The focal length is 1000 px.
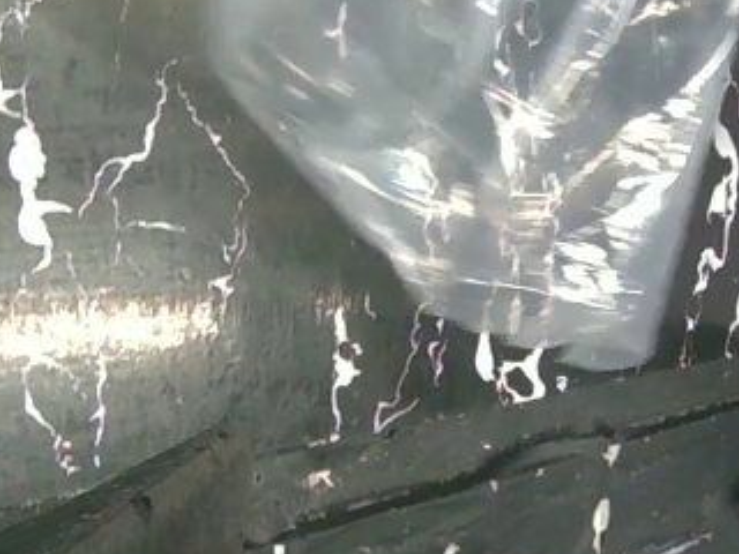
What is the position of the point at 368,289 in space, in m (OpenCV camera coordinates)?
(0.001, 0.005, 0.338)

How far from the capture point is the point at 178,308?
0.979 ft

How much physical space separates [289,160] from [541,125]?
11.0cm

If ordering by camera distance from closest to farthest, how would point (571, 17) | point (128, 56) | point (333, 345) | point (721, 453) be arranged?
point (128, 56) < point (333, 345) < point (571, 17) < point (721, 453)

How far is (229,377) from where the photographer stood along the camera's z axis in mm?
311

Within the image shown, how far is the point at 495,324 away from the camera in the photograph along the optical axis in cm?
37.5

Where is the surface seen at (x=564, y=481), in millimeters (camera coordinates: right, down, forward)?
(83, 87, 415)

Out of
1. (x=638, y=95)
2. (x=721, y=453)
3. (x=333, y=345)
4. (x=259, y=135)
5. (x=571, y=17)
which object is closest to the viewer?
(x=259, y=135)

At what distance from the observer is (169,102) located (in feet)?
0.946

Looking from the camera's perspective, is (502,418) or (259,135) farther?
(502,418)

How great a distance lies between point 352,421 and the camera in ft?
1.117

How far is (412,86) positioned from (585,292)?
0.399 ft

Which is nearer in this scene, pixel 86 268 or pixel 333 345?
pixel 86 268

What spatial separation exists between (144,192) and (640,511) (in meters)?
0.281

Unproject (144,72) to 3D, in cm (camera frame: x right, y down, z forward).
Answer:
(-5.8, -5.4, 28.3)

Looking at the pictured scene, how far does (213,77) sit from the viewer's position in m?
0.295

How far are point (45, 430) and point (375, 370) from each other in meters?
0.108

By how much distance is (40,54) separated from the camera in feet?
0.877

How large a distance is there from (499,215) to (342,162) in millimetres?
72

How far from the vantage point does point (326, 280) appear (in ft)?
1.072

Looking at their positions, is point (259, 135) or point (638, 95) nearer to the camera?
point (259, 135)

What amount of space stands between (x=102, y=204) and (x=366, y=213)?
0.086 m

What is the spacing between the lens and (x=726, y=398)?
0.484m
